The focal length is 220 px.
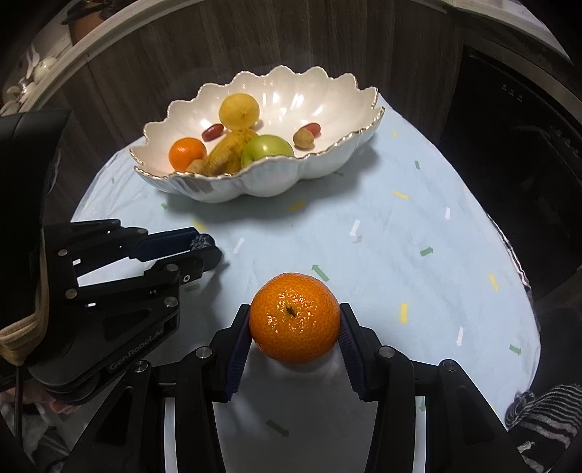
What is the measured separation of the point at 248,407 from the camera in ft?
0.379

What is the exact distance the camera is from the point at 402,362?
0.066 metres

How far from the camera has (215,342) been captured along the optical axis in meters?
0.082

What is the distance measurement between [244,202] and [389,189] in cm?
14.0

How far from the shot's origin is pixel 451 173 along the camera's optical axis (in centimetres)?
19.5

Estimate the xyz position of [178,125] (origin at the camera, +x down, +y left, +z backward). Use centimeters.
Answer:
(-17.6, 16.4, -25.0)

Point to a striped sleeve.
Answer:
(546, 411)

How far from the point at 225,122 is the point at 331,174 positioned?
15.6 centimetres

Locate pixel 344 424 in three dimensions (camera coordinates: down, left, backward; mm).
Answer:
(106, -30, -105)

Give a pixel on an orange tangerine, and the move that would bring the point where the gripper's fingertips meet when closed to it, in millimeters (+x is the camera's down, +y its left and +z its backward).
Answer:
[295,323], offset (-6, 1, 38)

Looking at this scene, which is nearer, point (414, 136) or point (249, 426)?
point (249, 426)

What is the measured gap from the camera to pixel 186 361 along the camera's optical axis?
67 mm

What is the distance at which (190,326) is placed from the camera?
0.148 m

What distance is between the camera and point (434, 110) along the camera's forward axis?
52.1cm

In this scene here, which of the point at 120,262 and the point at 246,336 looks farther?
the point at 120,262

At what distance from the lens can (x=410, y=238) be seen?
167 millimetres

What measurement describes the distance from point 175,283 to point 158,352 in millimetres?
79

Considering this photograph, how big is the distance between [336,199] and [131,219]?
0.760ft
